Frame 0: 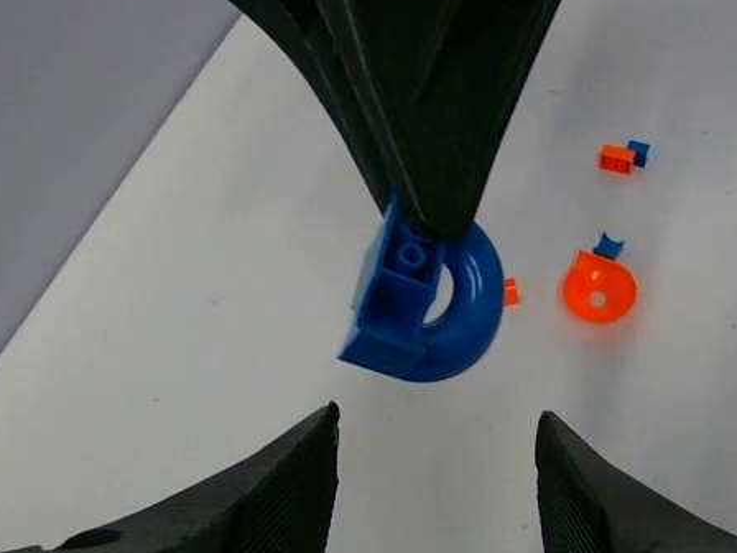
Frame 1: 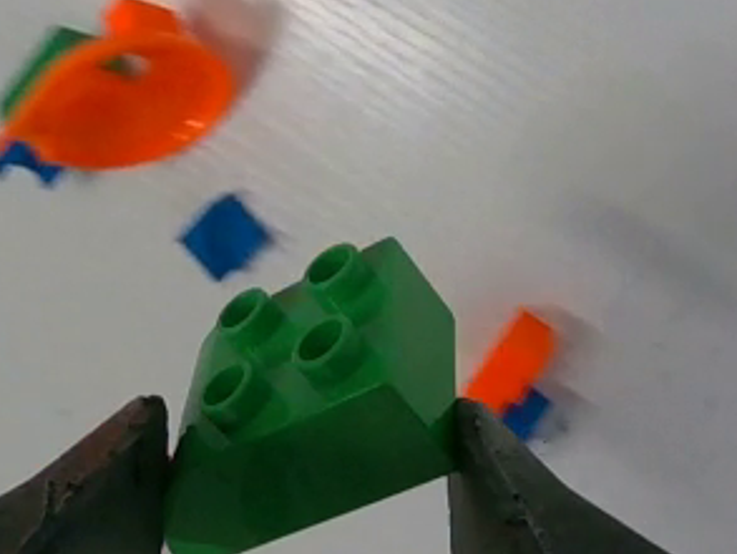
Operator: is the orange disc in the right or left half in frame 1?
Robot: left
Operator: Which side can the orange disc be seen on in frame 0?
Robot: right
